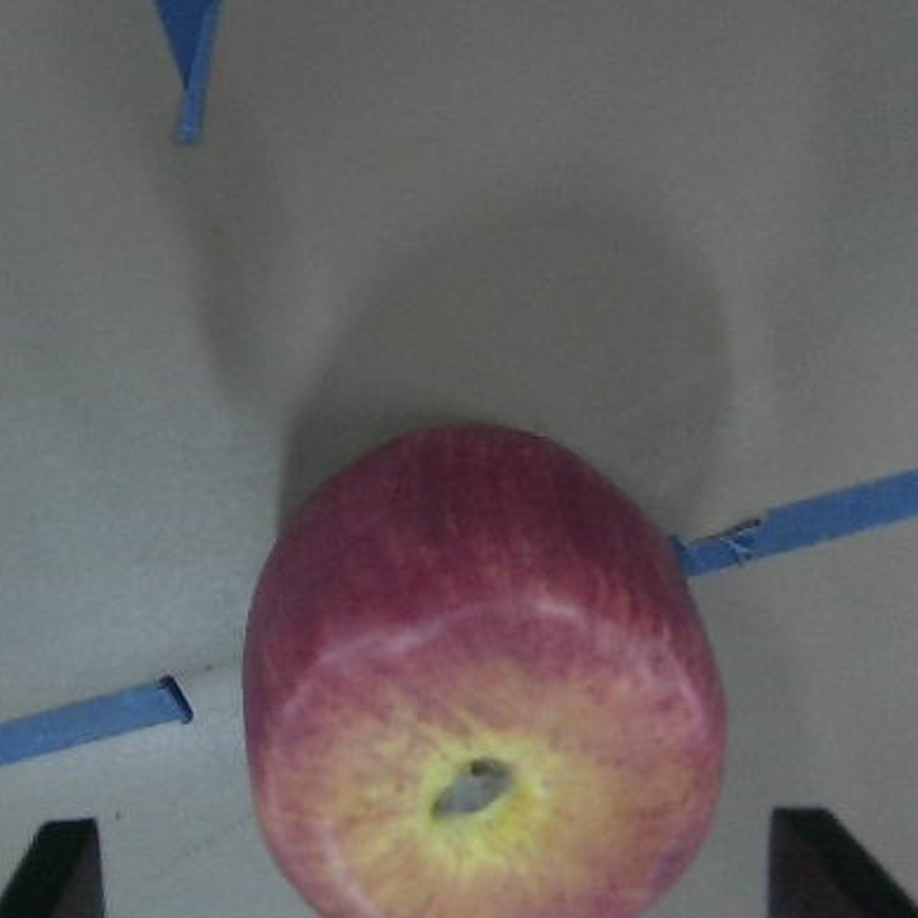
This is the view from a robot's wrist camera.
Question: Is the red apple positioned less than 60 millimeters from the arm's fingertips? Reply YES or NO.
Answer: YES

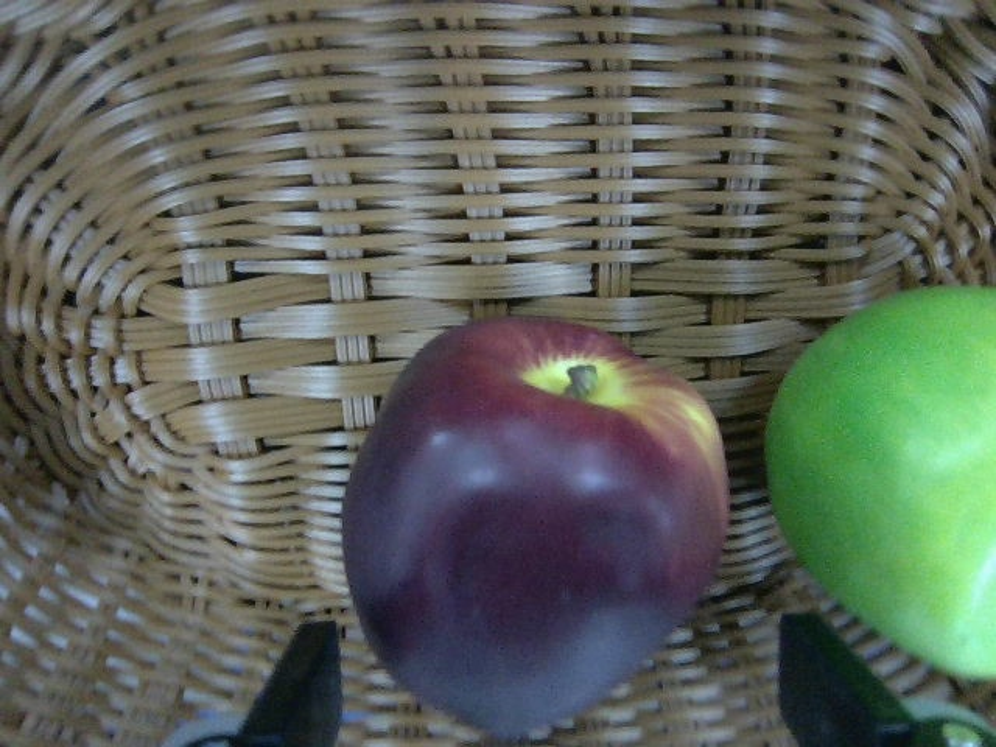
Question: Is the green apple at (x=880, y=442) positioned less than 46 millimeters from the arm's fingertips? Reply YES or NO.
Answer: NO

